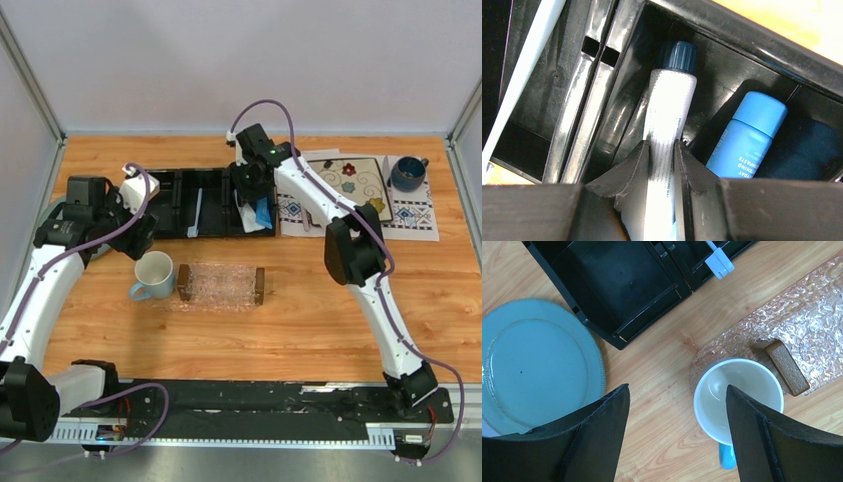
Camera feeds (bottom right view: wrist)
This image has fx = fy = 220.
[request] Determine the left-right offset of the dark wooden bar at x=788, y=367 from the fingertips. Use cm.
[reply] 11.0 cm to the right.
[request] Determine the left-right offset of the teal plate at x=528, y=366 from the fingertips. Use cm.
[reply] 23.1 cm to the left.
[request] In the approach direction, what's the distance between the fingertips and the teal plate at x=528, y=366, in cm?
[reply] About 12.2 cm.
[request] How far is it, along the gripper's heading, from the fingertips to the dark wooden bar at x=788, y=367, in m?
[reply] About 0.052 m.
